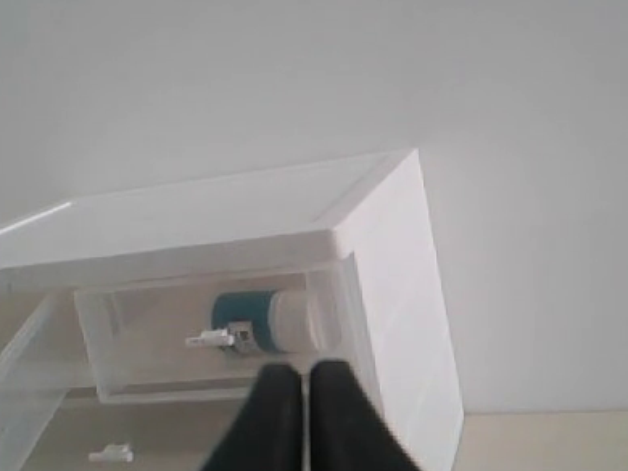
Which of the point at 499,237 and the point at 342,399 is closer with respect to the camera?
the point at 342,399

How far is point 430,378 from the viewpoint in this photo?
0.595 m

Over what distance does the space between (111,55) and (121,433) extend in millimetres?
339

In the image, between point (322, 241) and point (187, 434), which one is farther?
point (187, 434)

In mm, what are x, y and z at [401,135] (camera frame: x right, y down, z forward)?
(71, -81, 641)

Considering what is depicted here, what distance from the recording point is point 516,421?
0.681 m

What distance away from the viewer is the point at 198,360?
489 mm

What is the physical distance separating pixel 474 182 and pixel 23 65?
1.369ft

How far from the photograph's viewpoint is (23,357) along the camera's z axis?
0.520 meters

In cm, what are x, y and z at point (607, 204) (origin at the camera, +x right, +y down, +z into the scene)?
(22.6, -2.4, 61.4)

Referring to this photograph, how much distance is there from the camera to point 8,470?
21.71 inches

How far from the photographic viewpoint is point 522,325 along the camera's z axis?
26.16 inches

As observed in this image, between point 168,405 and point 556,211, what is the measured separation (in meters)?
0.332

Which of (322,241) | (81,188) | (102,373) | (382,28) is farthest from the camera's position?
(81,188)

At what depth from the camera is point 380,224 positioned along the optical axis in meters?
0.505

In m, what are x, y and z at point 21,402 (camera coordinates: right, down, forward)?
(-0.193, 0.110, 0.531)

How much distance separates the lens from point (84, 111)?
71.7cm

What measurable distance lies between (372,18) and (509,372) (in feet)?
1.039

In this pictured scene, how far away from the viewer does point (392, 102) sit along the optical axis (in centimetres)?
63.5

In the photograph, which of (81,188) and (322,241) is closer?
(322,241)

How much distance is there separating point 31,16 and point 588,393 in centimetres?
57.9

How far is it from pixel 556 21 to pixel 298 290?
11.57 inches

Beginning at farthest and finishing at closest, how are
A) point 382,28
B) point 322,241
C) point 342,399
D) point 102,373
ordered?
point 382,28
point 102,373
point 322,241
point 342,399
